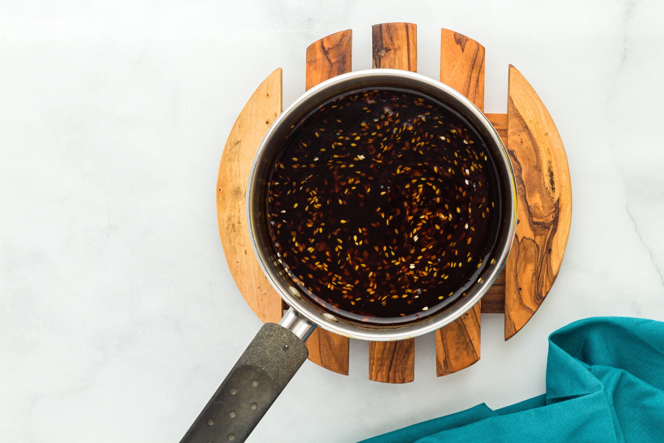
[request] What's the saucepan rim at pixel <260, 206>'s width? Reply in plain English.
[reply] The saucepan rim at pixel <260, 206> has a width of 14.7 cm.
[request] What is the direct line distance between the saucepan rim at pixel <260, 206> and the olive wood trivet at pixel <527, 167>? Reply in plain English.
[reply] The straight-line distance between the saucepan rim at pixel <260, 206> and the olive wood trivet at pixel <527, 167> is 16.1 cm.
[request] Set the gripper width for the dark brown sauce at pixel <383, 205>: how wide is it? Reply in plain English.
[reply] The dark brown sauce at pixel <383, 205> is approximately 13.5 cm in width.
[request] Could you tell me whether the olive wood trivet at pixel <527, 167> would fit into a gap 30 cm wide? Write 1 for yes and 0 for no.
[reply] 1
